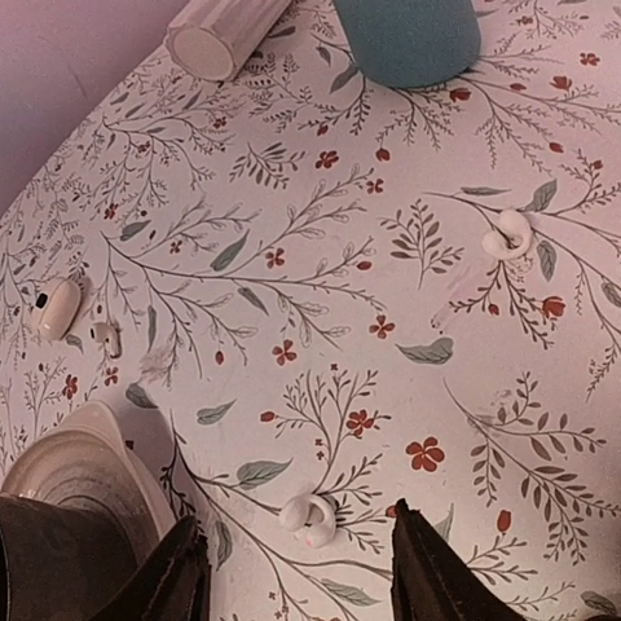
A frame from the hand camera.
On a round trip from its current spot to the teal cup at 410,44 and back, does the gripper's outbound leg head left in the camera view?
no
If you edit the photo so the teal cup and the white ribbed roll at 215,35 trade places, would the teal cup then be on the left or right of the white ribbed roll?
left
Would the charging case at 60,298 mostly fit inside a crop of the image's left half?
yes
